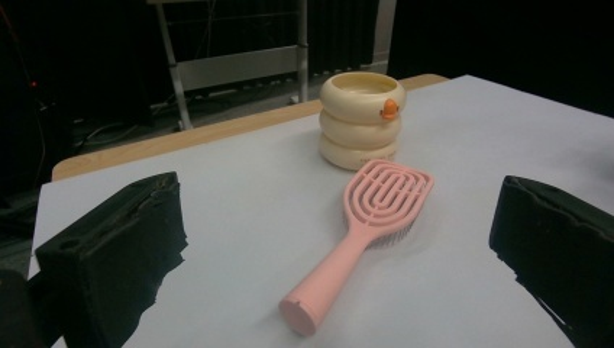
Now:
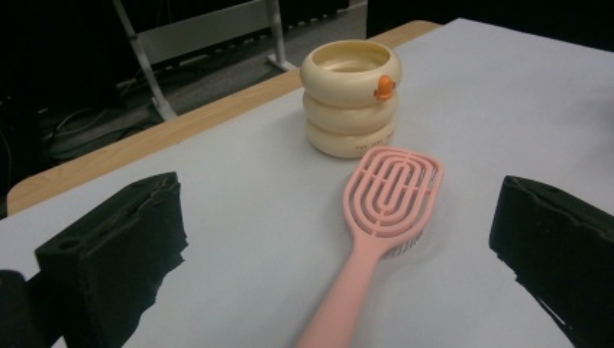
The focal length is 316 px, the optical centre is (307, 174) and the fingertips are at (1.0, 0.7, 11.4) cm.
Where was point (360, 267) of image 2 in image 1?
[350, 248]
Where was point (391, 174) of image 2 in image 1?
[388, 180]
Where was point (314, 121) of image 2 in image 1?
[327, 134]
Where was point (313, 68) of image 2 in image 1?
[331, 89]
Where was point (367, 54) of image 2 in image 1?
[378, 85]
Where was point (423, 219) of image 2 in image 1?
[412, 215]
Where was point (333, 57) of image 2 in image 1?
[350, 85]
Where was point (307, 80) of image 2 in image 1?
[325, 98]
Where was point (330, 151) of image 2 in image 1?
[338, 162]
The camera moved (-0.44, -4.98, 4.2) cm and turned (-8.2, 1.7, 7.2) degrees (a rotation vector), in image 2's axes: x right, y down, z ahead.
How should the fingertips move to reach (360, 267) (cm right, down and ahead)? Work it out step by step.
Same point in image 1: (350, 248)
Lens distortion: small
With the camera's turn undone = (350, 248) rotated by (8.2, -1.7, -7.2) degrees = (346, 196)
Disparity in y = 196 - 267 = -71 px
Pixels from centre = 196 - 174 = 22 px
Depth = (focal length * move down - pixels from centre * move ahead) / disparity = (316 * (-4.98) - 22 * 4.2) / (-71) = (-1573.68 - 92.4) / (-71) = -1666.08 / (-71) = 23.5 cm
Right of the camera = (x - centre x) * depth / focal length = (360 - 307) * 23.5 / 316 = 3.9 cm
Down from the camera = (y - centre y) * depth / focal length = (267 - 174) * 23.5 / 316 = 6.9 cm
From the fingertips = (right, down, depth) - fingertips = (3.9, 6.9, 23.5) - (1.0, 0.7, 11.4) = (2.9, 6.2, 12.1) cm
Is that point where the fingertips would close? no
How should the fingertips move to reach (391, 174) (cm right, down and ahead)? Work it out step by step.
Same point in image 1: (388, 180)
Lens distortion: small
With the camera's turn undone = (388, 180) rotated by (8.2, -1.7, -7.2) degrees = (376, 125)
Disparity in y = 125 - 174 = -49 px
Pixels from centre = 125 - 174 = -49 px
Depth = (focal length * move down - pixels from centre * move ahead) / disparity = (316 * (-4.98) - (-49) * 4.2) / (-49) = (-1573.68 - (-205.8)) / (-49) = -1367.88 / (-49) = 27.9 cm
Right of the camera = (x - centre x) * depth / focal length = (391 - 307) * 27.9 / 316 = 7.4 cm
Down from the camera = (y - centre y) * depth / focal length = (174 - 174) * 27.9 / 316 = 0.0 cm
From the fingertips = (right, down, depth) - fingertips = (7.4, 0.0, 27.9) - (1.0, 0.7, 11.4) = (6.4, -0.7, 16.5) cm
Is that point where the fingertips would close? no
